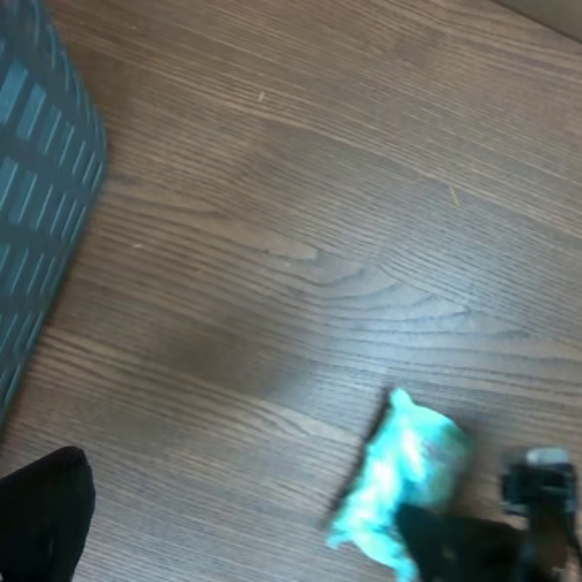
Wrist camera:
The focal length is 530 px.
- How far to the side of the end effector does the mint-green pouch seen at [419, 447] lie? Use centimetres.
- 4.2 cm right
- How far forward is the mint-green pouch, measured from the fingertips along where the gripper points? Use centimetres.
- About 23.4 cm
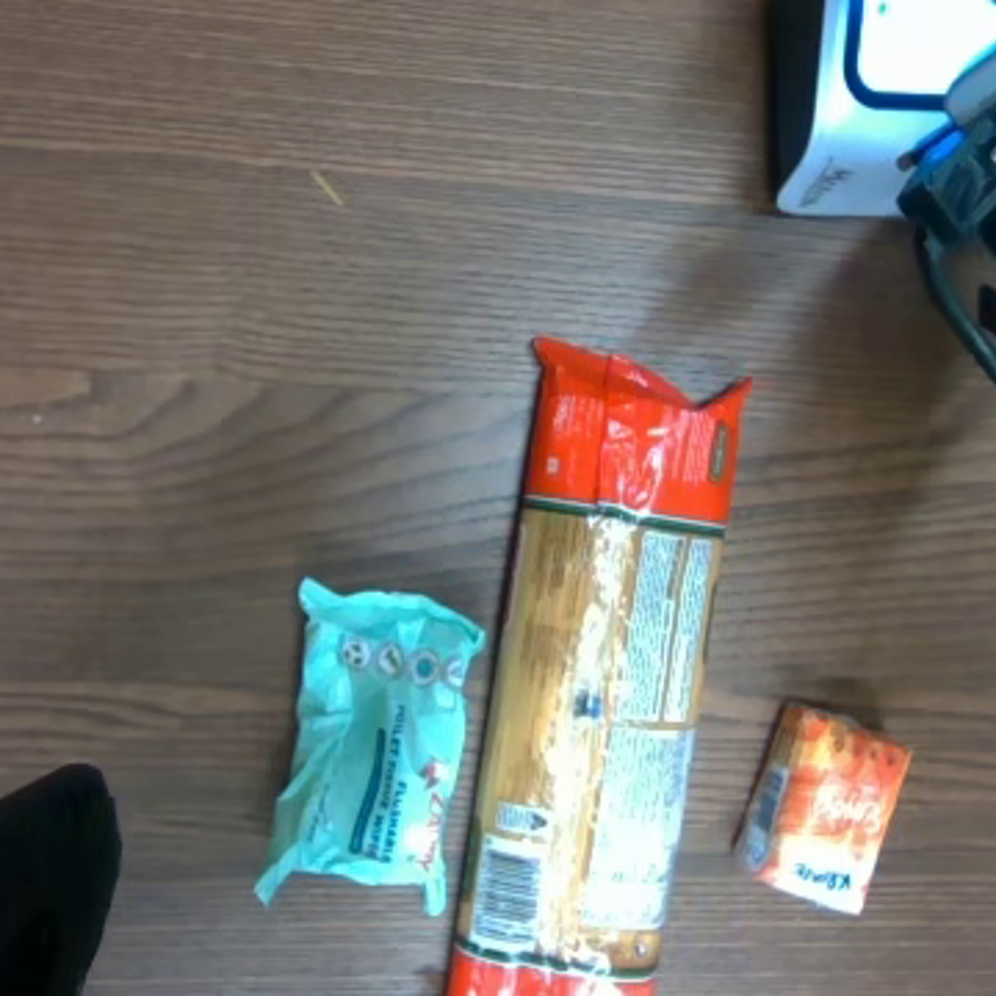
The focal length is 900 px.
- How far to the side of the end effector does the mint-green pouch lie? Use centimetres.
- 8.2 cm left
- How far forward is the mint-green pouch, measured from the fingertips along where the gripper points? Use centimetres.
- About 18.6 cm
